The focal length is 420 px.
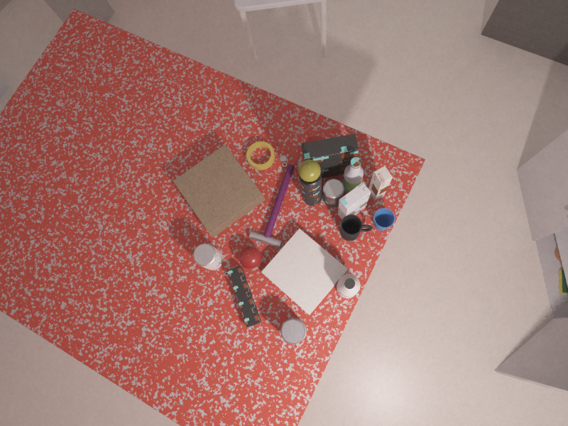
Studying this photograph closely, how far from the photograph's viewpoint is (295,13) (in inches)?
96.31

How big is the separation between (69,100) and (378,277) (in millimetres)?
1544

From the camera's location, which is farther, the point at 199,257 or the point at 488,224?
the point at 488,224

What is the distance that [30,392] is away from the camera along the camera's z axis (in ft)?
6.741

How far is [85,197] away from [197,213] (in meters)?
0.456

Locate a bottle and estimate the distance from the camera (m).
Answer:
(353,175), 1.300 m

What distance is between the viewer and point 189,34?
2479mm

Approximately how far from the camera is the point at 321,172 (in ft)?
4.669

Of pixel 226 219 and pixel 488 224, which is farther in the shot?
pixel 488 224

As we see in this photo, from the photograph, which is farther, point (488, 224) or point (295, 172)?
point (488, 224)

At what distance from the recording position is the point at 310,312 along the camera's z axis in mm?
1331

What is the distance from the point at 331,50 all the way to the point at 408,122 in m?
0.599

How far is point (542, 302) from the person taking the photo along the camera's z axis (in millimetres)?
1934

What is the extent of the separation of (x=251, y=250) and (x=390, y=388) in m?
1.034

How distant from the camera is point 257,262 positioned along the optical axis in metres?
1.378

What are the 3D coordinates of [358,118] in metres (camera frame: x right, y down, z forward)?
(0.393, -0.502, 2.247)

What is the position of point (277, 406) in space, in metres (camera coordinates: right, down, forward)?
(-0.021, 0.600, 1.314)

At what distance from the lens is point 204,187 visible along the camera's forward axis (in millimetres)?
1454

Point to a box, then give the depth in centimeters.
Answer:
[219,190], 144.5 centimeters
